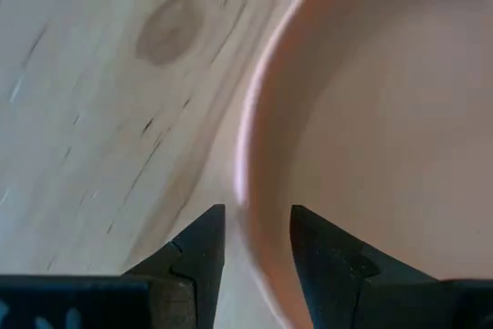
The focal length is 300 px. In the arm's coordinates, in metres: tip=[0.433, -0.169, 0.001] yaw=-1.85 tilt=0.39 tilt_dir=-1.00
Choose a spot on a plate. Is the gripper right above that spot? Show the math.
Plate: at (397, 164)
Going straight down, the gripper lands at: (255, 213)
Error right in the image ≈ 0.069 m
Error up in the image ≈ 0.018 m
Image right, in the arm's axes = (cos(yaw), sin(yaw)) = (cos(-1.85), sin(-1.85)) = (-0.276, -0.961)
Image up, in the arm's axes = (-sin(yaw), cos(yaw)) = (0.961, -0.276)
Move = error right · image right + error up · image up = 0.069 · (-0.276, -0.961) + 0.018 · (0.961, -0.276) = (-0.002, -0.071) m
Target = tip + move = (0.433, -0.169) + (-0.002, -0.071) = (0.431, -0.240) m
Length of the move = √((-0.002)² + (-0.071)²) = 0.071 m
Lined up (within 0.02 m)? 0.071 ≥ 0.02, so no
